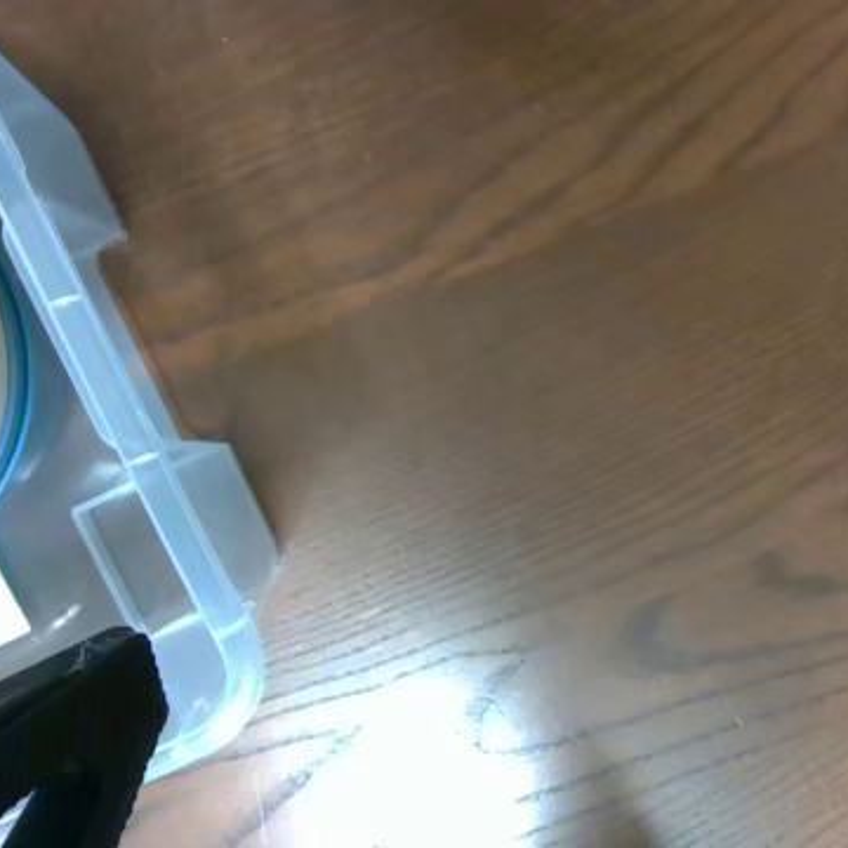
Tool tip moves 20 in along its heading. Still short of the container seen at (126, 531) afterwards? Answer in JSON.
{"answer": false}

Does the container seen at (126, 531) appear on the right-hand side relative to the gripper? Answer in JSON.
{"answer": false}

